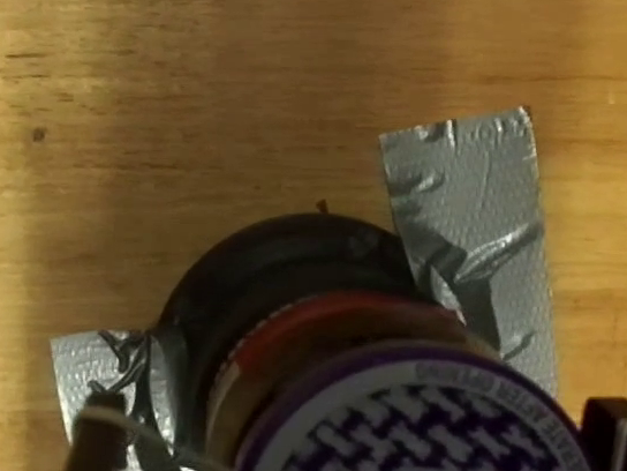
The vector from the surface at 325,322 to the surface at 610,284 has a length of 15 cm.
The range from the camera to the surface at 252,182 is 27 cm.
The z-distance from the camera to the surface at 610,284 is 30 cm.
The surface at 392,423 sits 15 cm from the camera.
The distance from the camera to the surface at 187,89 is 27 cm.
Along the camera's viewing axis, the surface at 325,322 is 18 cm out.
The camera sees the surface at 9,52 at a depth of 26 cm.
